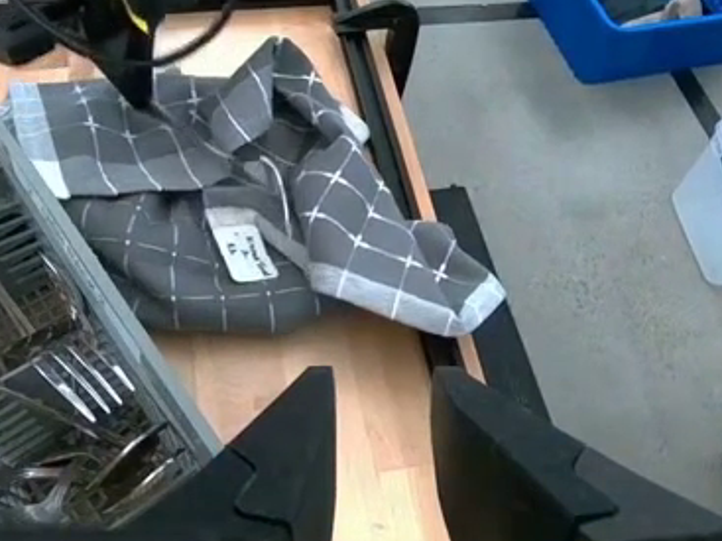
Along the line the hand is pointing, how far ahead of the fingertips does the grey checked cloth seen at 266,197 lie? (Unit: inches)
About 14.5 inches
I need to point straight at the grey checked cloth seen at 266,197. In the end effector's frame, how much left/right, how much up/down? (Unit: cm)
Left: 5.0 centimeters, down: 4.5 centimeters
